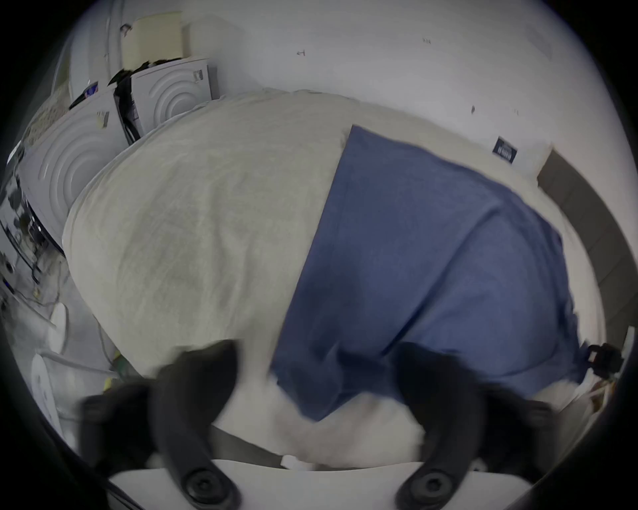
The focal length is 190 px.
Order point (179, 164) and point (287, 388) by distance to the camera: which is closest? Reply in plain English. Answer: Point (287, 388), by the look of it.
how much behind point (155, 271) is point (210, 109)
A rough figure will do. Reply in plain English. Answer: Looks like 15 inches.
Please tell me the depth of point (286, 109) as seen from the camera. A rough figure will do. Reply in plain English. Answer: Approximately 18 inches.
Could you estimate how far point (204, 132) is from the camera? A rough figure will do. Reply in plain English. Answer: The camera is 14 inches from point (204, 132).
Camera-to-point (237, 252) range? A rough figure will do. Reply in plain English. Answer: It's about 7 inches away.
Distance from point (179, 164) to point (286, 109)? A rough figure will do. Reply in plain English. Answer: roughly 15 inches
